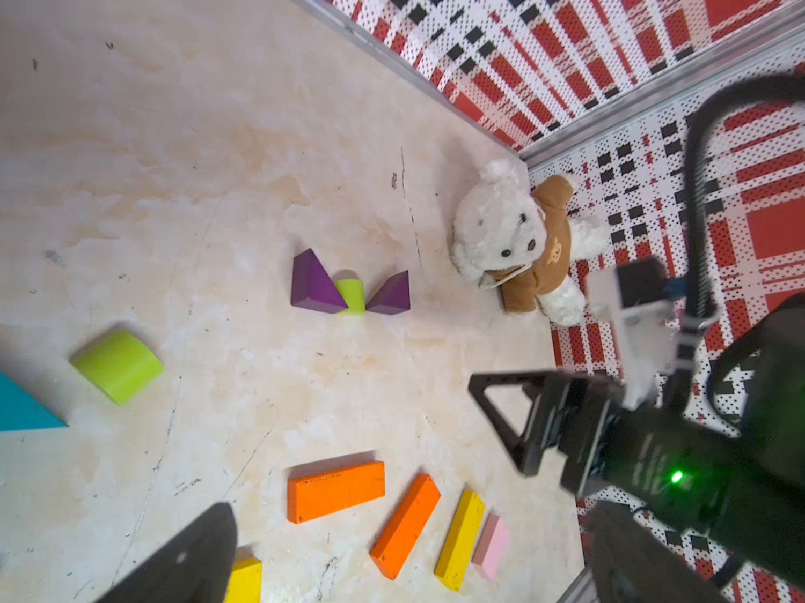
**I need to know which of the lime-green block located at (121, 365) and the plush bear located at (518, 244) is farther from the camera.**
the plush bear

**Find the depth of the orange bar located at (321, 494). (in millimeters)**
292 mm

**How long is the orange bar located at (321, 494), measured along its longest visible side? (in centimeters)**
8.9 cm

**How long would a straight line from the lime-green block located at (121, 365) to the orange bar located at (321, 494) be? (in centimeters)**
16.6 cm

